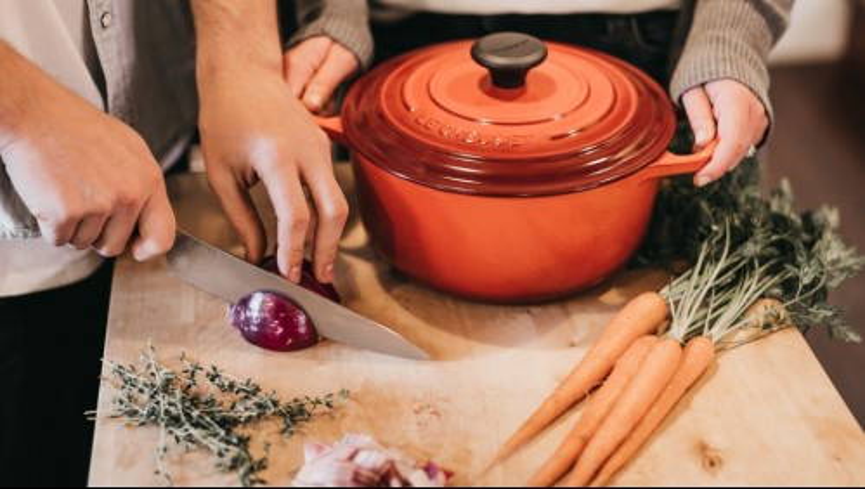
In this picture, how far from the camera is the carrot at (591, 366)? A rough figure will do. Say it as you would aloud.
one thousand forty millimetres
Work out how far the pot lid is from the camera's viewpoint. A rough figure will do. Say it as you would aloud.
one thousand fifty-seven millimetres
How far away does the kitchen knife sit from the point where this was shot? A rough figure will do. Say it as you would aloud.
one thousand forty-four millimetres
